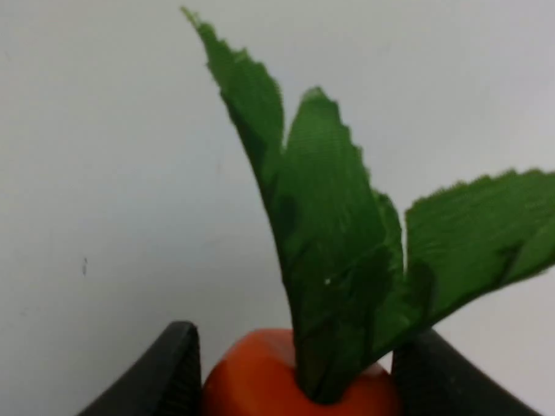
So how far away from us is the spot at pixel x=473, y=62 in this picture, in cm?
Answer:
14.4 cm
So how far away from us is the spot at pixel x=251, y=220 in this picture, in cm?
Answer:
17.1 cm
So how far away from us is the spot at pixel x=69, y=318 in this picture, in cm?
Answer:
19.8 cm
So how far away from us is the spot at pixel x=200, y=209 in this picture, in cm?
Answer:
17.6 cm
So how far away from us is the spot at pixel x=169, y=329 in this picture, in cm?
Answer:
11.1 cm
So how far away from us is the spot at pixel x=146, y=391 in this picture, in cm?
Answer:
8.6 cm
